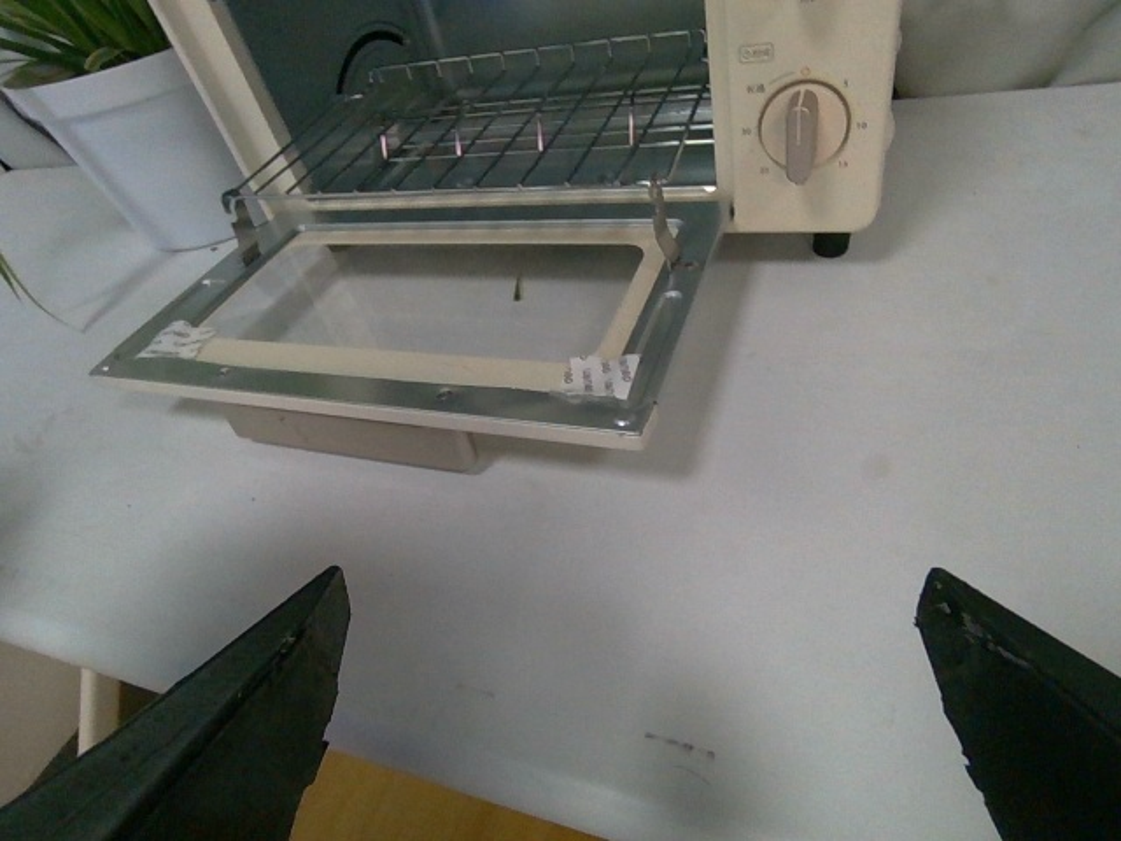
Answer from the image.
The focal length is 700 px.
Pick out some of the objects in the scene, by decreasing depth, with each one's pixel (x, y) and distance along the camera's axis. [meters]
- green plant in white pot: [104, 77]; 0.440 m
- cream toaster oven: [452, 221]; 0.380 m

